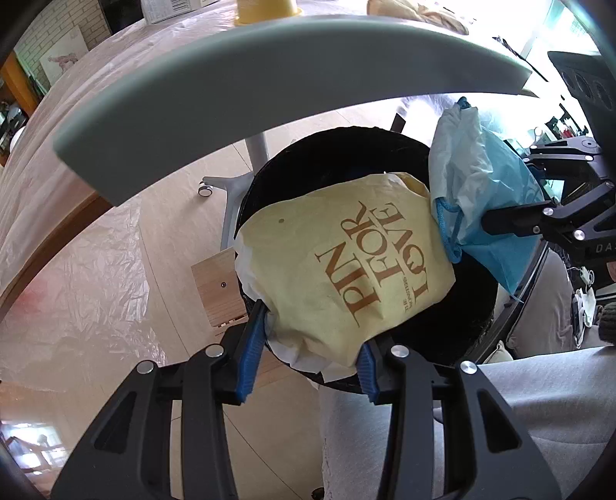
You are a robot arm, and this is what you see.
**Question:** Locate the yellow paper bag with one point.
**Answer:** <346, 262>

